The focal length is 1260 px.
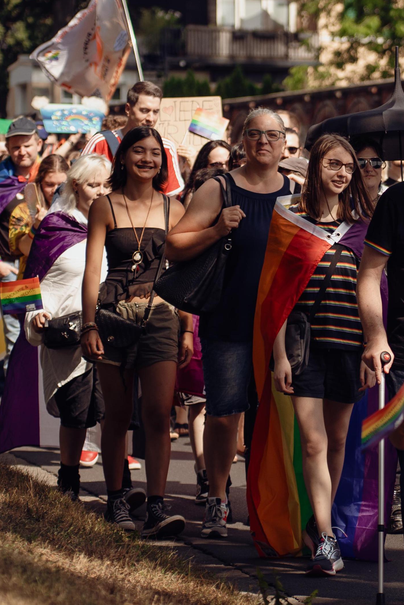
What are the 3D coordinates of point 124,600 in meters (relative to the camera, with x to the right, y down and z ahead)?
(-0.28, 1.08, 4.56)

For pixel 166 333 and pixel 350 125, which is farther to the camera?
pixel 350 125

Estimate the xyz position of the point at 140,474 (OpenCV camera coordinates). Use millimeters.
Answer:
(-421, 1173, 8577)

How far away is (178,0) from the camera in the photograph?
61.4 metres

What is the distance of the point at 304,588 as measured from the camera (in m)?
5.61

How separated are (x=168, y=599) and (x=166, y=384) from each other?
188 cm

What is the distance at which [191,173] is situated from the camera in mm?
8622

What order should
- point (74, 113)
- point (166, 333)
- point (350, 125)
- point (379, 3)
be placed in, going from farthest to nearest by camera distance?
point (379, 3), point (74, 113), point (350, 125), point (166, 333)

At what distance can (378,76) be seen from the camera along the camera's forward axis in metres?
38.3

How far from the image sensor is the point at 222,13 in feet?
199

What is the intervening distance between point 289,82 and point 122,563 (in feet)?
114

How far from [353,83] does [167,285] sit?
33872 mm

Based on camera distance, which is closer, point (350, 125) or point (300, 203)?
point (300, 203)

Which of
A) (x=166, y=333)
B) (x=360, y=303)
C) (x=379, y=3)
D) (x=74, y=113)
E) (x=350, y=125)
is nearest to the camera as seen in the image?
(x=360, y=303)

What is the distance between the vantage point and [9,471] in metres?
7.30

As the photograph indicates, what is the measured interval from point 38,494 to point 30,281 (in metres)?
1.36

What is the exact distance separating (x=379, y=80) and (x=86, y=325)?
91.8 feet

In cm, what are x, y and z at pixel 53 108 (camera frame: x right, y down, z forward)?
(-203, -266, 1735)

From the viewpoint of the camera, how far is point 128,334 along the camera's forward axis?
6409 millimetres

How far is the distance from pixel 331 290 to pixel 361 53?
34173 mm

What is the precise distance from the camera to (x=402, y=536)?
6951 millimetres

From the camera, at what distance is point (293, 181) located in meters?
6.70
